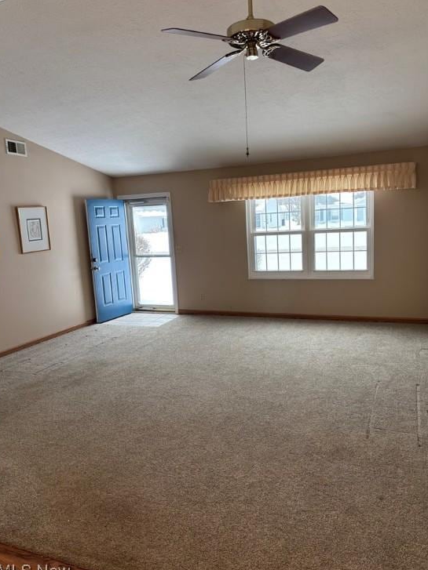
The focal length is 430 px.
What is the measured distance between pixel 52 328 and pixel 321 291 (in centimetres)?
387

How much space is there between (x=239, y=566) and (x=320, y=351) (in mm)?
3124

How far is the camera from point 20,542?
2179 mm

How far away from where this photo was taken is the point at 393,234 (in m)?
5.71

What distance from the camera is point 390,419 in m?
3.17

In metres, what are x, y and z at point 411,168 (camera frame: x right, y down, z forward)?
(2.47, -1.46, 5.38)

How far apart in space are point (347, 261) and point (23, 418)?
14.7 feet

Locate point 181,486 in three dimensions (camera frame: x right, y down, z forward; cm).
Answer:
(-19, 120, 256)

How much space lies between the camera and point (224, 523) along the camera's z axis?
87.3 inches

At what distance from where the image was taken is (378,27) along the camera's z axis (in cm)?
313

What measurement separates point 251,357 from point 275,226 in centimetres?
243

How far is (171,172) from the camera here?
22.7 feet

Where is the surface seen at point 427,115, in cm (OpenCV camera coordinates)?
(228, -181, 459)

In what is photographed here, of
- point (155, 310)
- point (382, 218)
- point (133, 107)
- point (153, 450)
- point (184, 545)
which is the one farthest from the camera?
point (155, 310)

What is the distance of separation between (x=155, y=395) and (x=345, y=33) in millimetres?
3309

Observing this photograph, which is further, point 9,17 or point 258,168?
point 258,168

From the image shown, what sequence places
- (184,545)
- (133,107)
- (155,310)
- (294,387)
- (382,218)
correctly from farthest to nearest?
(155,310) > (382,218) > (133,107) > (294,387) > (184,545)

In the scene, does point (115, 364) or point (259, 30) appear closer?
point (259, 30)

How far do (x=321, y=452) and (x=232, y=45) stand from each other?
2.53 metres

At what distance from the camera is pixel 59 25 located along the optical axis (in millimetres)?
3314

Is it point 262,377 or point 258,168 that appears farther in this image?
point 258,168

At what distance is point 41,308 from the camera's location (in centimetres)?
589

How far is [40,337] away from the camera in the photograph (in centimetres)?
589
